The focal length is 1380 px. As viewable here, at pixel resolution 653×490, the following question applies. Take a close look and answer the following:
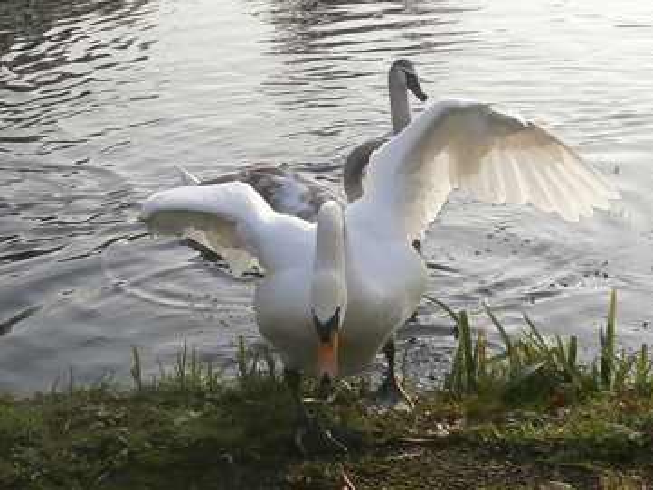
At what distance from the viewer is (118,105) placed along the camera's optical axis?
14260 millimetres

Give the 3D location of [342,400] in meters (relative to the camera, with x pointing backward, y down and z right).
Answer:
(-6.24, 0.70, 0.07)

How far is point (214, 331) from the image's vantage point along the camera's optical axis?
8279 millimetres

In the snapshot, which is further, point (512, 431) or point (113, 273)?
point (113, 273)

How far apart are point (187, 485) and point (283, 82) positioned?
10216 mm

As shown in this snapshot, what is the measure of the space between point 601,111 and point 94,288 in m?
6.17

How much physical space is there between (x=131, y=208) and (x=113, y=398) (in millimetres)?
5036

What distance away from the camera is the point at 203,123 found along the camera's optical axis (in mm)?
13498

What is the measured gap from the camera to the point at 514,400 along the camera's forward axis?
592 cm

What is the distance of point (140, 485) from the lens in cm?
501

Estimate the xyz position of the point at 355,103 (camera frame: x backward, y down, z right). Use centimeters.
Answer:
(-1390, -142, 29)

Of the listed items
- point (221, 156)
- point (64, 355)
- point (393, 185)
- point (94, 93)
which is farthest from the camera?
point (94, 93)

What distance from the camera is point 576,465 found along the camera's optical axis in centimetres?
506

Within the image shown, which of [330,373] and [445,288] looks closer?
[330,373]

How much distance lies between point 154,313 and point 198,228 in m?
2.43

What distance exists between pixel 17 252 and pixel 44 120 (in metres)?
3.88

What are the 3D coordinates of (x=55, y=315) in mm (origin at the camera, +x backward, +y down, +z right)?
(-8691, 449, -1725)

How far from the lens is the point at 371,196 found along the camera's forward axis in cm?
632

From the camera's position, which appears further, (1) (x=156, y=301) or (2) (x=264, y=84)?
(2) (x=264, y=84)

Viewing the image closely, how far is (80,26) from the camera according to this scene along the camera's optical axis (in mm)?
19042

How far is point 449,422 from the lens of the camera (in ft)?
18.3

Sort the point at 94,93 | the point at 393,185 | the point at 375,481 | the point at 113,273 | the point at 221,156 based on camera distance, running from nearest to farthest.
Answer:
the point at 375,481, the point at 393,185, the point at 113,273, the point at 221,156, the point at 94,93

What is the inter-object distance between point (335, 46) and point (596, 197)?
1042 centimetres
